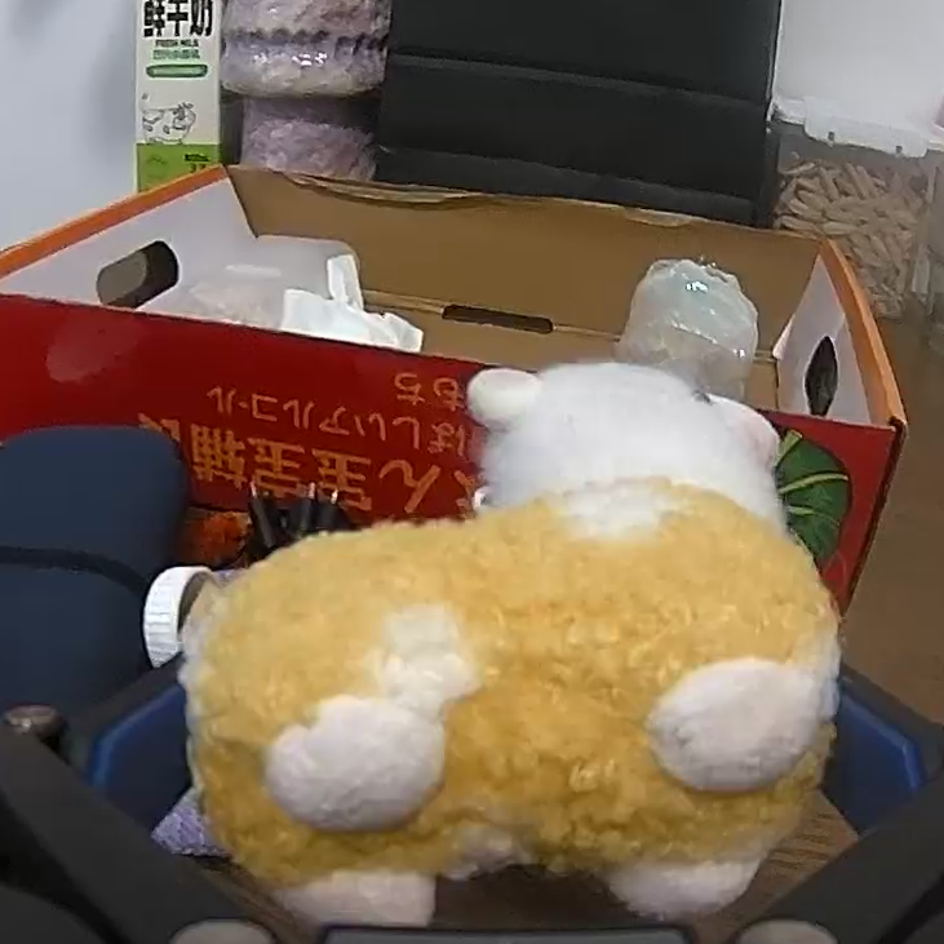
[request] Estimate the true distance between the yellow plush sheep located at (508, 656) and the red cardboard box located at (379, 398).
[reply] The Euclidean distance from the yellow plush sheep located at (508, 656) to the red cardboard box located at (379, 398) measures 0.186 m.
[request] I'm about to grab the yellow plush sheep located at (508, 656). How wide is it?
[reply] The estimated width of the yellow plush sheep located at (508, 656) is 0.082 m.
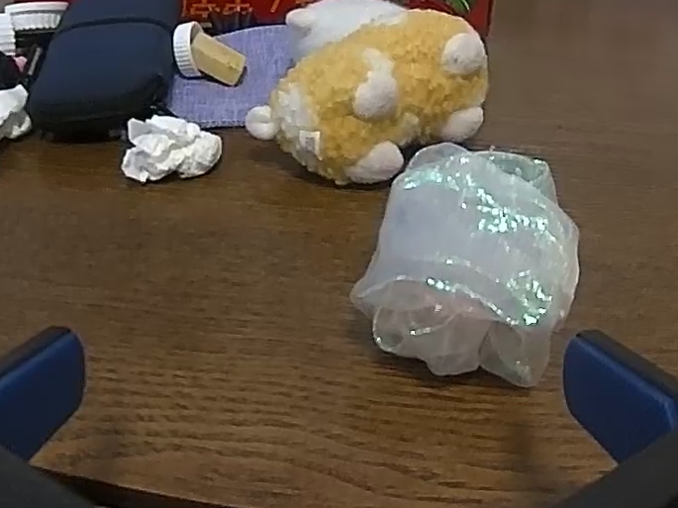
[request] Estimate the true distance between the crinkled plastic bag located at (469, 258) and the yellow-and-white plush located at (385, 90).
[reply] The Euclidean distance from the crinkled plastic bag located at (469, 258) to the yellow-and-white plush located at (385, 90) measures 0.113 m.
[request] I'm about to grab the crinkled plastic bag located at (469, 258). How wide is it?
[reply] The estimated width of the crinkled plastic bag located at (469, 258) is 0.057 m.
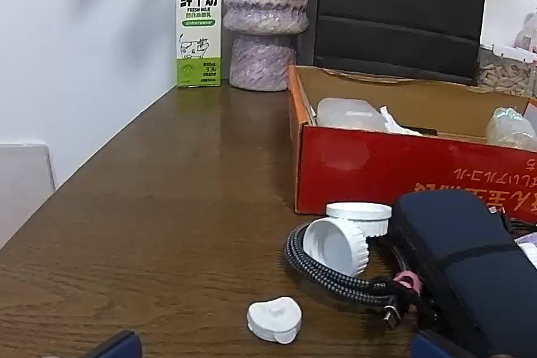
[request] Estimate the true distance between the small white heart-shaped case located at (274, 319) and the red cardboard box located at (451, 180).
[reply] The Euclidean distance from the small white heart-shaped case located at (274, 319) to the red cardboard box located at (451, 180) measures 0.180 m.
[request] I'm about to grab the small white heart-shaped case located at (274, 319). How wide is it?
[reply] The estimated width of the small white heart-shaped case located at (274, 319) is 0.029 m.
